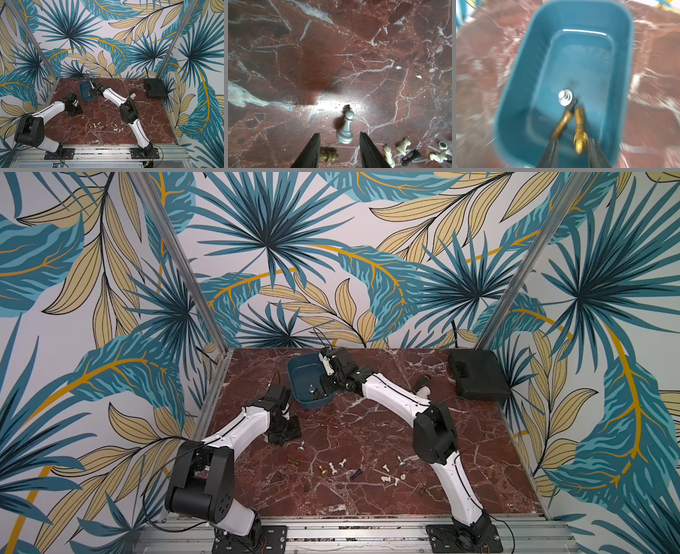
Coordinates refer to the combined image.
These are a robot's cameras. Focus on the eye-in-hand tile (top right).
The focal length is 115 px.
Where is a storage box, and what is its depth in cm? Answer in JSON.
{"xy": [524, 78], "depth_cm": 19.6}
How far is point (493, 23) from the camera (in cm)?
30.8
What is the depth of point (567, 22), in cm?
23.4
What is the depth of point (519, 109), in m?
0.192
